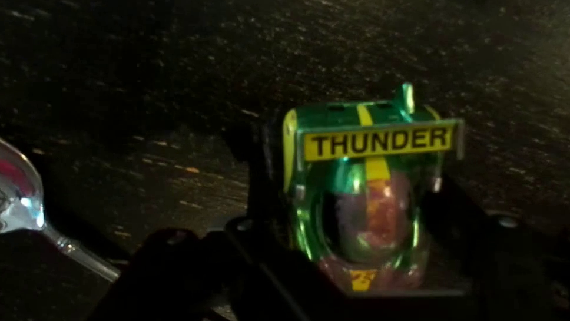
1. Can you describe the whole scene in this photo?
A shiny green toy car with yellow markings and the word THUNDER on its rear wing is near the black gripper, on a dark surface with a streaky, wood-like grain. At the left edge is part of a shiny silver object that looks like a spoon. The lighting is dim and the picture is a little blurry.
2. the depth at the spot at pixel (119, 262), in centimetres? No need to be exact.
Approximately 19 centimetres.
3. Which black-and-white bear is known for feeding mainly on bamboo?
The giant panda feeds mainly on bamboo.
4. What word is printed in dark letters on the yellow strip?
THUNDER
5. Estimate the distance between the camera and the spot at pixel (84, 296). Use centimetres. No need to be exact.
Approximately 19 centimetres.
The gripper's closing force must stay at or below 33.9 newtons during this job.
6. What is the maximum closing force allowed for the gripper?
The maximum closing force allowed is 33.9 newtons.
7. Do you think the toy car located at (363, 190) or the spot at pixel (178, 208) is closer to the camera?
The toy car located at (363, 190).
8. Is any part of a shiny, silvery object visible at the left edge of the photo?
Yes, there is.
